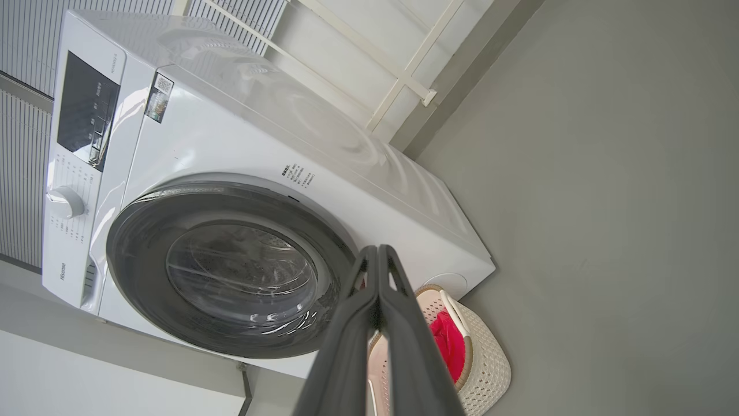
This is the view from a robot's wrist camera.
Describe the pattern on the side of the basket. Rows of small holes
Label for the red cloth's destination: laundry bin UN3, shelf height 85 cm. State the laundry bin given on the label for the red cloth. The label gives laundry bin UN3.
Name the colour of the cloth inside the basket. Bright red
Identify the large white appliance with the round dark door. A front-loading washing machine
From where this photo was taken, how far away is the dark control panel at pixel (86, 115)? 40.8 centimetres.
